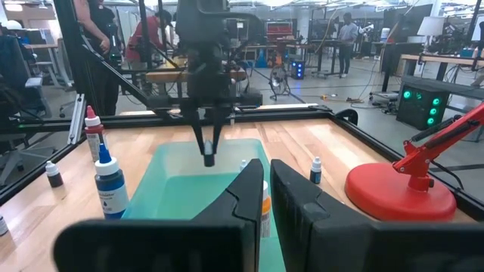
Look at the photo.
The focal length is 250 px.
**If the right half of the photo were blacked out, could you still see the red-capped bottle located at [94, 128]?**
yes

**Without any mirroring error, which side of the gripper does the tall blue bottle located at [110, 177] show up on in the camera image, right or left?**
left

